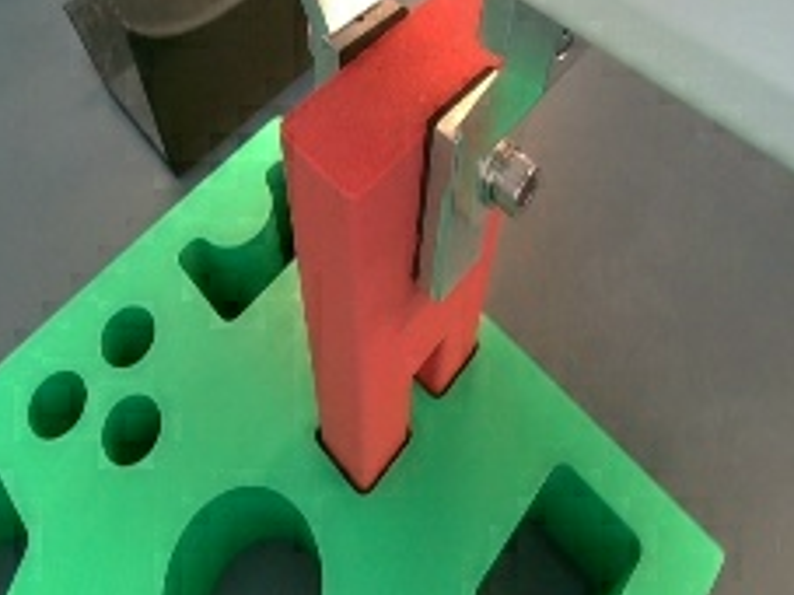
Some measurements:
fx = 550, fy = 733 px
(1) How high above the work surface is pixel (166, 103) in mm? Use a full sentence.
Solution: Relative to the work surface, the height of pixel (166, 103) is 40 millimetres.
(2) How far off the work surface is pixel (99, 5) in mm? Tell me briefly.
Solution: Pixel (99, 5) is 33 millimetres above the work surface.
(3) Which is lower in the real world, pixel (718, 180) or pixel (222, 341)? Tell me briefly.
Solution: The one that's lower is pixel (718, 180).
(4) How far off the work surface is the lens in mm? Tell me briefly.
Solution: The lens's height over the work surface is 235 millimetres.
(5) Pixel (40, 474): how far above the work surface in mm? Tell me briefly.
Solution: Pixel (40, 474) is 48 millimetres above the work surface.
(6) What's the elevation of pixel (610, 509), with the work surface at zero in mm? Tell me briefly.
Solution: Pixel (610, 509) is 48 millimetres above the work surface.
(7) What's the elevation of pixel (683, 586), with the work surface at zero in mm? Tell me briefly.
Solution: Pixel (683, 586) is 49 millimetres above the work surface.
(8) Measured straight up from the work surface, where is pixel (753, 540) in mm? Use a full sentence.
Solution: Measured up from the work surface, pixel (753, 540) is at 0 millimetres.
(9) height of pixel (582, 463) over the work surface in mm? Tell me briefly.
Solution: Pixel (582, 463) is 49 millimetres above the work surface.
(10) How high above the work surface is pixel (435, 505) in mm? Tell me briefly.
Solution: Pixel (435, 505) is 49 millimetres above the work surface.
